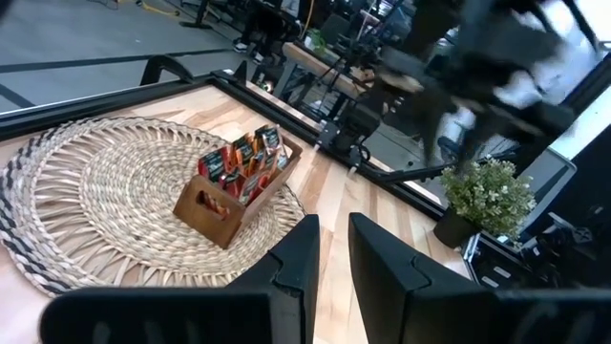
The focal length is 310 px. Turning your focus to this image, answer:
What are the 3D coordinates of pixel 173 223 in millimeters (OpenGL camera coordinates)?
(-157, -56, -362)

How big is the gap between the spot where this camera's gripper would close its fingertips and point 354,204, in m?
0.546

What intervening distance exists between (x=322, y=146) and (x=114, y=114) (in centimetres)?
45.4

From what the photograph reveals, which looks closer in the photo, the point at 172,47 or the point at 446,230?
the point at 446,230

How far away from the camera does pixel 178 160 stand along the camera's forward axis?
0.460 meters

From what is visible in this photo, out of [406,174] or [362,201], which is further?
[406,174]

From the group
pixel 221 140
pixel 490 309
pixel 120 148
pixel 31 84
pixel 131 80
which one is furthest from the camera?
pixel 131 80

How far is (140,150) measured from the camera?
435mm

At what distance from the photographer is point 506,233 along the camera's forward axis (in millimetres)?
644

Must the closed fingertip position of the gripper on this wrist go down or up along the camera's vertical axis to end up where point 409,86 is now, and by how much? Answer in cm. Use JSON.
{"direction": "up", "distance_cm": 10.6}

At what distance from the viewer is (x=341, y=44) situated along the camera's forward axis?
228.6cm

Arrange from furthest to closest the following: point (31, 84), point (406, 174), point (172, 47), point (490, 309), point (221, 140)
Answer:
1. point (172, 47)
2. point (31, 84)
3. point (406, 174)
4. point (221, 140)
5. point (490, 309)

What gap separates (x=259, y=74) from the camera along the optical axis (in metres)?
3.231

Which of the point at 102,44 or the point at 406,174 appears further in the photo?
the point at 102,44

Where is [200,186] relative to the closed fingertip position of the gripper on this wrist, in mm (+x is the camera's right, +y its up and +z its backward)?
(-128, 6, -233)

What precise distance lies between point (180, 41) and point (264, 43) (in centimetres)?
102.5

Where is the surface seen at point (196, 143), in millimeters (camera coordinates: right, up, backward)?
(-186, 53, -518)

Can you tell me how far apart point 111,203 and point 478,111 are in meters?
0.395

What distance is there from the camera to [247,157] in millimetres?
442

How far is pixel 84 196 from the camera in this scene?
328 mm

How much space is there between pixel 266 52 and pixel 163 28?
128.3cm

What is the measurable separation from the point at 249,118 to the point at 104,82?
6.453ft

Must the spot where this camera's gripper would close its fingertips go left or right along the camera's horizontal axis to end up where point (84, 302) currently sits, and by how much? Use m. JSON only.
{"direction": "left", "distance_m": 0.035}

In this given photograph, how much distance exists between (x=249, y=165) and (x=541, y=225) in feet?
8.544

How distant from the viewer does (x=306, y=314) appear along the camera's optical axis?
65 mm

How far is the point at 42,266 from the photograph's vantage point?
256mm

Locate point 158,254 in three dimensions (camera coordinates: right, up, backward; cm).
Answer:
(-15.4, -8.3, -32.0)
